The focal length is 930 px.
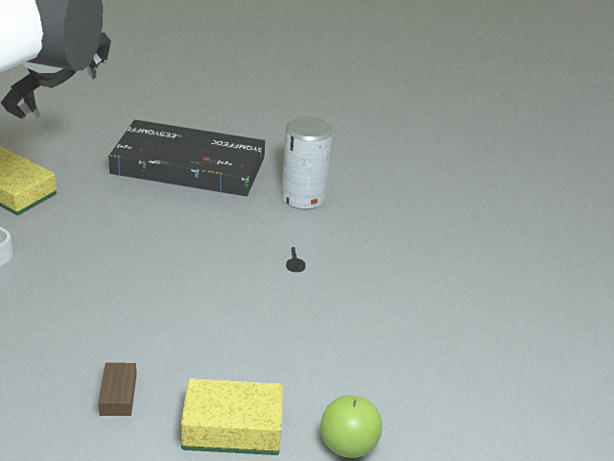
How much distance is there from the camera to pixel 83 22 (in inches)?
35.00

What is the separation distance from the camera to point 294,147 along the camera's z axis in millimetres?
1293

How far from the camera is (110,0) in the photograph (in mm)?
1919

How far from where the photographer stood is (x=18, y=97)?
103.3 cm

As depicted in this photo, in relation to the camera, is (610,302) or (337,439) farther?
(610,302)

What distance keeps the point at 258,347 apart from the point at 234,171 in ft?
1.118

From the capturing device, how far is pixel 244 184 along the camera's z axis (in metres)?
1.356

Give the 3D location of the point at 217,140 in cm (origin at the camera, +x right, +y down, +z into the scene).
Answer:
(-13.8, -13.8, 142.8)

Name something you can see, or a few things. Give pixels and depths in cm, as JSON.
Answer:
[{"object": "can", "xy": [306, 162], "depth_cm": 130.0}, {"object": "key", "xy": [295, 262], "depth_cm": 124.2}, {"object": "sponge", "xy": [232, 417], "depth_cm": 96.2}]

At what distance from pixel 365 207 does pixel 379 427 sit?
469 mm

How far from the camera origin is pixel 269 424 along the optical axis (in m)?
0.958

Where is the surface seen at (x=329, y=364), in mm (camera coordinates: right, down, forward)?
(27, 158, 1095)

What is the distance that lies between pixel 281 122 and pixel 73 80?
0.382m

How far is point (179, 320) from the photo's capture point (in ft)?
3.733

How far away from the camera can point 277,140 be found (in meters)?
1.506

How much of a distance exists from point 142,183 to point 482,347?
21.94 inches

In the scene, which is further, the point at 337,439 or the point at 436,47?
the point at 436,47
